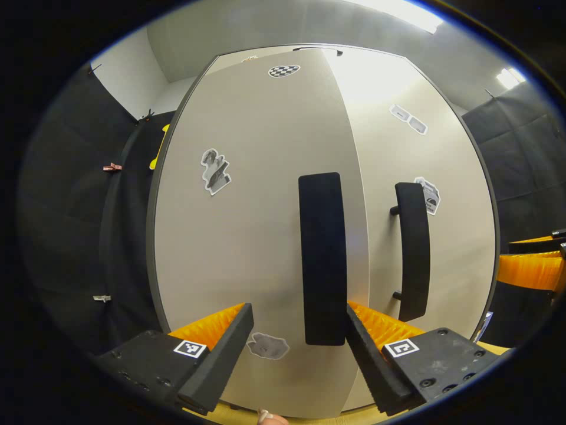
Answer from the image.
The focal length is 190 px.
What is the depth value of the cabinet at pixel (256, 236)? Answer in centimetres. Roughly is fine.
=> 18 cm
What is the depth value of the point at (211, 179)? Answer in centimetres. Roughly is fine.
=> 20 cm
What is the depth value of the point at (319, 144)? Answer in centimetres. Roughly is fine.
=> 17 cm
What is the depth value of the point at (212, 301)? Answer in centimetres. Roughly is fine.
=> 18 cm
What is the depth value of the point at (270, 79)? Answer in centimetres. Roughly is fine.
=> 22 cm
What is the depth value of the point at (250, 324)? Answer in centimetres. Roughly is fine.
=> 13 cm
